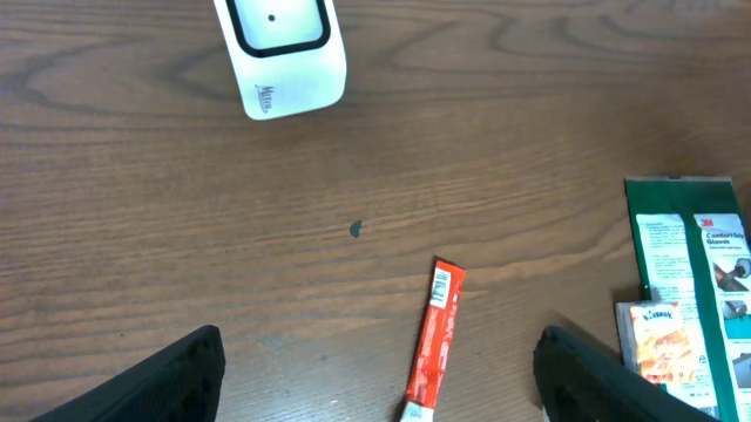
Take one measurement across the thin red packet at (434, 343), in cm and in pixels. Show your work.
True span ≈ 2.7 cm
Endpoints: (420, 340), (449, 347)
Span in pixels = √((449 - 420)² + (347 - 340)²) = 30 px
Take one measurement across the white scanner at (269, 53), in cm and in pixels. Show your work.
True span ≈ 8.6 cm
Endpoints: (231, 62), (340, 37)
Span in pixels = √((340 - 231)² + (62 - 37)²) = 112 px
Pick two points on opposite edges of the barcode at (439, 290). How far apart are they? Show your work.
True span ≈ 3.2 cm
Endpoints: (437, 307), (443, 271)
Span in pixels = √((443 - 437)² + (307 - 271)²) = 36 px
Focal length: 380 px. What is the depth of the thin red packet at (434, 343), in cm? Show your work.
Distance = focal length × true span / span in pixels = 380 × 2.7 / 30 = 34.2 cm
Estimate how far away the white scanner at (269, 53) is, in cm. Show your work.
Distance = focal length × true span / span in pixels = 380 × 8.6 / 112 = 29.2 cm
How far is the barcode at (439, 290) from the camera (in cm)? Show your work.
Distance = focal length × true span / span in pixels = 380 × 3.2 / 36 = 33.8 cm
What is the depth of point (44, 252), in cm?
28.4
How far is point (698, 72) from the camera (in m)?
0.49
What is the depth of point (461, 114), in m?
0.39
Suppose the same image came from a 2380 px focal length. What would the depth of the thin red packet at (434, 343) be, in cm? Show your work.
Distance = focal length × true span / span in pixels = 2380 × 2.7 / 30 = 214.2 cm
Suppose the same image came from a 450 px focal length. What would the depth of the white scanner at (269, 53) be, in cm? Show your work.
Distance = focal length × true span / span in pixels = 450 × 8.6 / 112 = 34.6 cm
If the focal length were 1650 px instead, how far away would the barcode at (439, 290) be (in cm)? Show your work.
Distance = focal length × true span / span in pixels = 1650 × 3.2 / 36 = 146.7 cm
